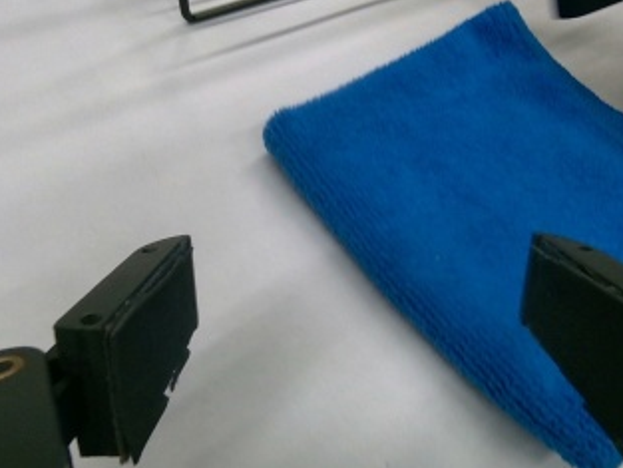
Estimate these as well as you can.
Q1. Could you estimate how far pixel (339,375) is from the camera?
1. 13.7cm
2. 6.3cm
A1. 1.

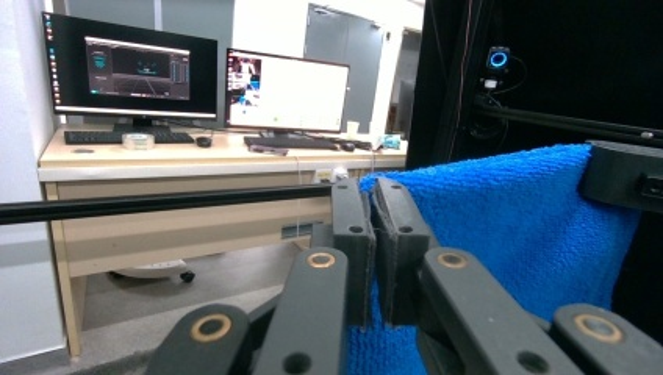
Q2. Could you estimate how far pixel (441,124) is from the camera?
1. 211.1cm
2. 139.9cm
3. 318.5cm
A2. 2.

